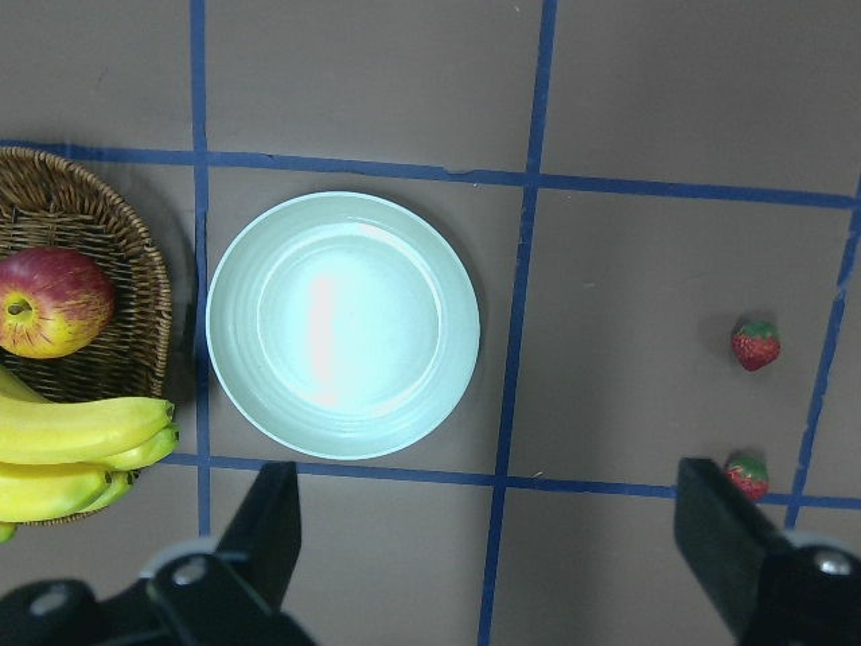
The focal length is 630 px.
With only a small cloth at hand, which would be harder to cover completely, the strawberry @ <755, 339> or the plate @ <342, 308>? the plate
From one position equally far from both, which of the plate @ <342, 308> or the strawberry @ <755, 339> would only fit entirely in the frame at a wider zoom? the plate
